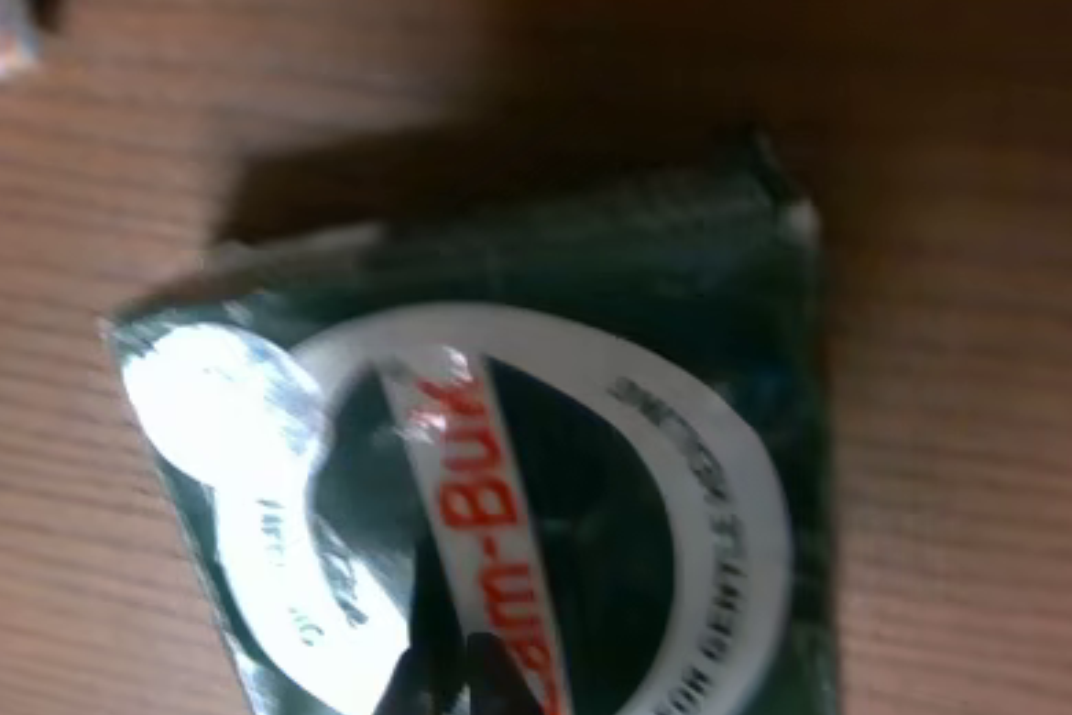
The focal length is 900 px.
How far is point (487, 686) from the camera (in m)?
0.081
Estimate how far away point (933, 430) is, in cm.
9.6
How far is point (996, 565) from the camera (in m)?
0.101
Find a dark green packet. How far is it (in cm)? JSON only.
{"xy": [498, 394], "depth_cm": 7.6}
